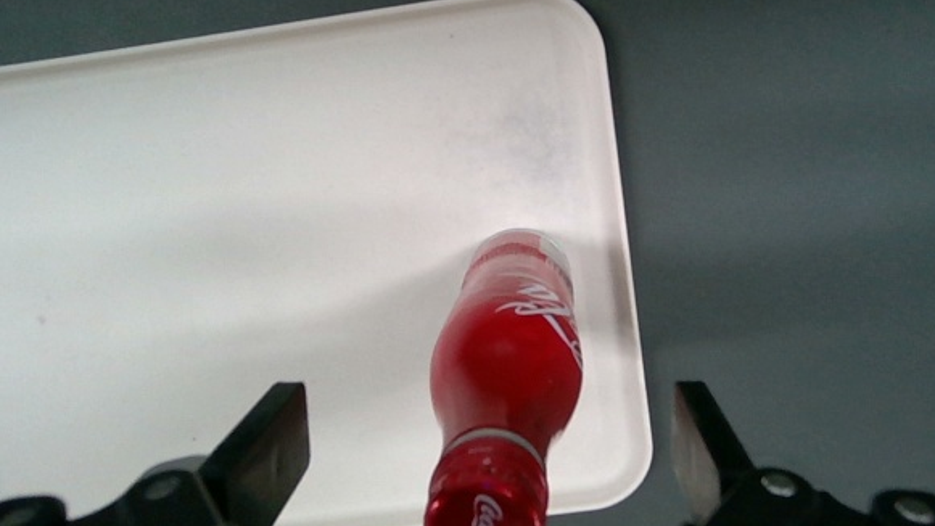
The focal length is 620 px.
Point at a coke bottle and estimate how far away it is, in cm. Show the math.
Pixel: (507, 391)
Opposite edges: (432, 396), (577, 402)
Span in the image = sqrt((577 - 432)**2 + (402 - 396)**2) = 145 px
Physical span ~ 4.4 cm
Depth = focal length * physical span / span in the image = 620 * 4.4 / 145 = 18.8 cm
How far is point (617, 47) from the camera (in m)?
0.298
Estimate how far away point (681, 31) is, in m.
0.297
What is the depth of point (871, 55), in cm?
29.7
